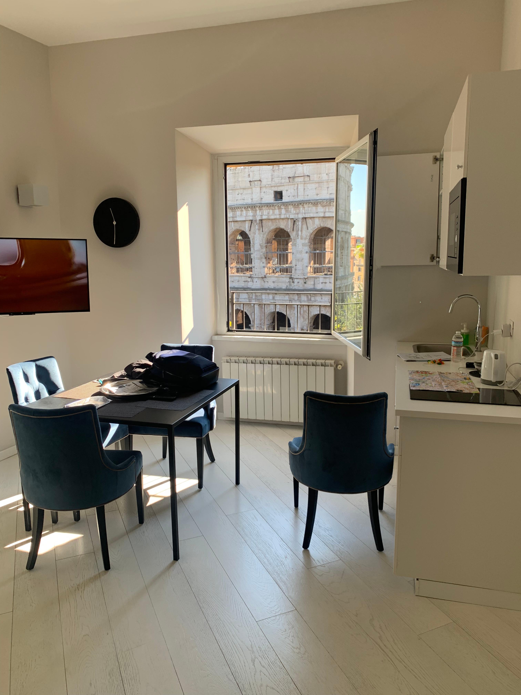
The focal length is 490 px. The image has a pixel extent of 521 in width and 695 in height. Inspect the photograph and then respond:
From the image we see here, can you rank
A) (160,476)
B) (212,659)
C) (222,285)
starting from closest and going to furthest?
1. (212,659)
2. (160,476)
3. (222,285)

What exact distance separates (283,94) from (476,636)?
3.55 metres

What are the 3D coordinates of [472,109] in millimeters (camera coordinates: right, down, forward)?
(862, -967, 2010)

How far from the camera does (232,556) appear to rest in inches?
98.7

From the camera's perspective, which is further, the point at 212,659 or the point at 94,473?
the point at 94,473

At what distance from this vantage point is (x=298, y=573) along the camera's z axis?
7.75ft

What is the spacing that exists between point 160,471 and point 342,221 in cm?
232

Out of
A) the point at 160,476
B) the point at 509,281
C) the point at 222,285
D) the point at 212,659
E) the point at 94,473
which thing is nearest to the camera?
the point at 212,659

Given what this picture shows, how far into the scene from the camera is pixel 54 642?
197cm

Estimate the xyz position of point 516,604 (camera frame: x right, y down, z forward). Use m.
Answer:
(1.08, 1.09, 2.09)

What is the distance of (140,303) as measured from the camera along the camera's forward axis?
4238mm

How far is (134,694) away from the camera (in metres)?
1.71

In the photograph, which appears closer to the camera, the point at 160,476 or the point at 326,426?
the point at 326,426

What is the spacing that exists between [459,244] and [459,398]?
668 millimetres

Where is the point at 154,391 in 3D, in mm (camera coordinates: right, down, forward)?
(-605, 254, 2830)

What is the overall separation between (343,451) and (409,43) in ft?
9.40

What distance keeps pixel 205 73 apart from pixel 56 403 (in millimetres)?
2734

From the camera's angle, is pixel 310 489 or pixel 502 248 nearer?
pixel 502 248

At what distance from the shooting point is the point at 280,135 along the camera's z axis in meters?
4.09

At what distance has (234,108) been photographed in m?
3.79

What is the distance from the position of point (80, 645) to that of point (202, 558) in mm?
696

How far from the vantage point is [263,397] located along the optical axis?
444cm

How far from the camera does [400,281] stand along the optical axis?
3.62 m
